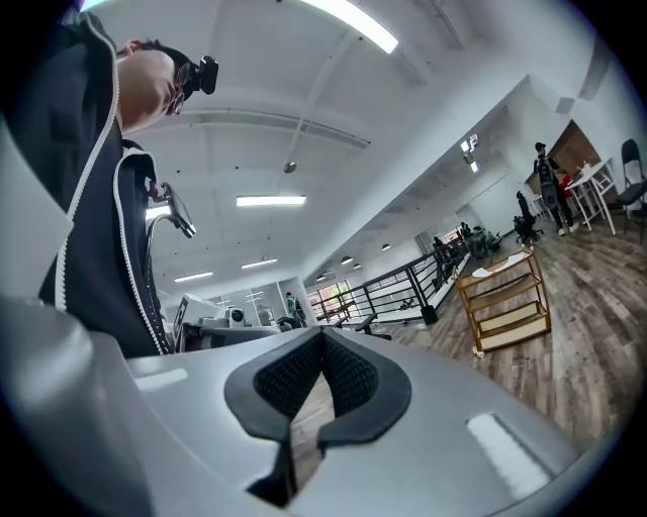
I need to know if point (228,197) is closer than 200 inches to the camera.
yep
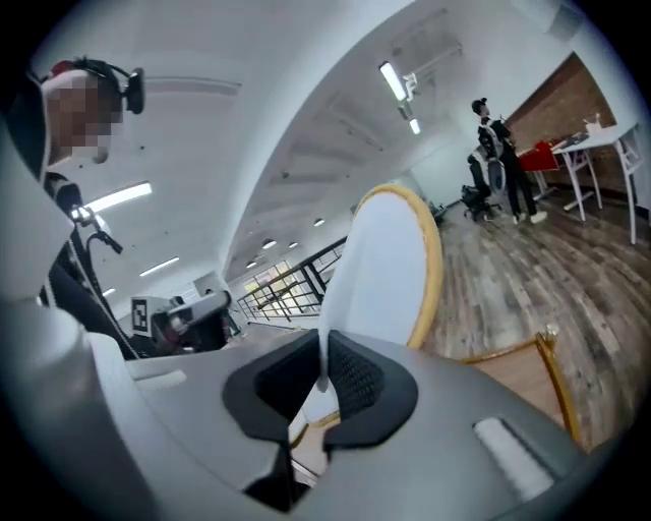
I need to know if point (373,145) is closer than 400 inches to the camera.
yep
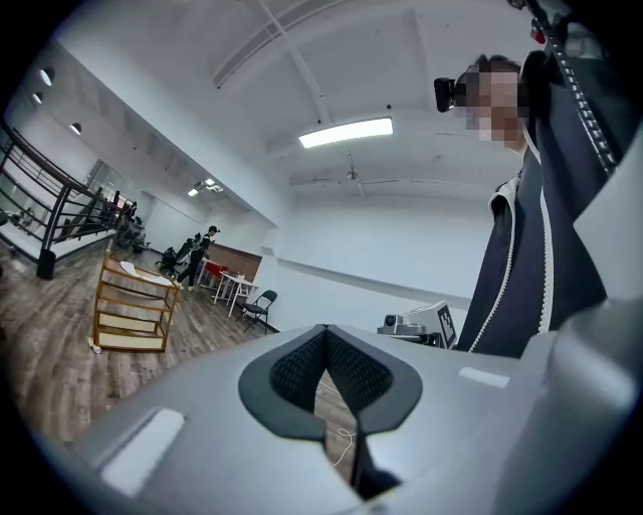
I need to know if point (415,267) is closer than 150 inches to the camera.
yep
